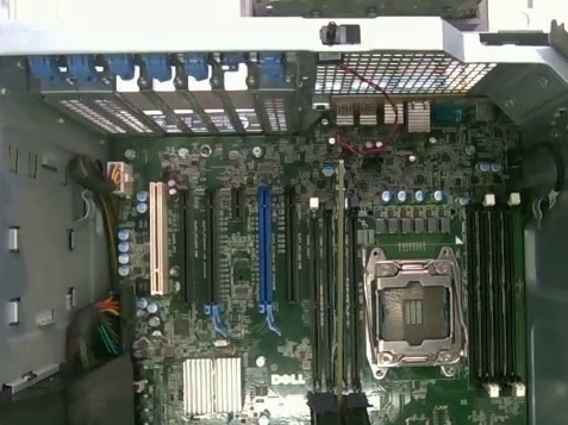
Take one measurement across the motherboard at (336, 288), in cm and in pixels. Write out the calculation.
Physical size ≈ 30.3 cm
Opposite edges: (137, 299), (521, 279)
Apparent size = √((521 − 137)² + (299 − 279)²) = 385 px
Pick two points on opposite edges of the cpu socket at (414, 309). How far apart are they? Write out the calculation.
Physical size ≈ 8.2 cm
Opposite edges: (413, 260), (417, 364)
Apparent size = √((417 − 413)² + (364 − 260)²) = 104 px
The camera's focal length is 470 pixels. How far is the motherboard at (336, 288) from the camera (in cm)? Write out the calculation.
Depth = focal length × physical size ÷ apparent size = 470 × 30.3 ÷ 385 = 37.0 cm
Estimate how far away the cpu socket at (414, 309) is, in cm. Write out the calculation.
Depth = focal length × physical size ÷ apparent size = 470 × 8.2 ÷ 104 = 37.1 cm
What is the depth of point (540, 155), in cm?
34.4
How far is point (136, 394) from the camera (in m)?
0.36
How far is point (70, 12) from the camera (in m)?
0.39
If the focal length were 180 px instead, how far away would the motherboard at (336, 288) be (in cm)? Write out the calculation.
Depth = focal length × physical size ÷ apparent size = 180 × 30.3 ÷ 385 = 14.2 cm
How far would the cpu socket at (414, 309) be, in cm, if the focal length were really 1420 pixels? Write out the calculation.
Depth = focal length × physical size ÷ apparent size = 1420 × 8.2 ÷ 104 = 112.0 cm
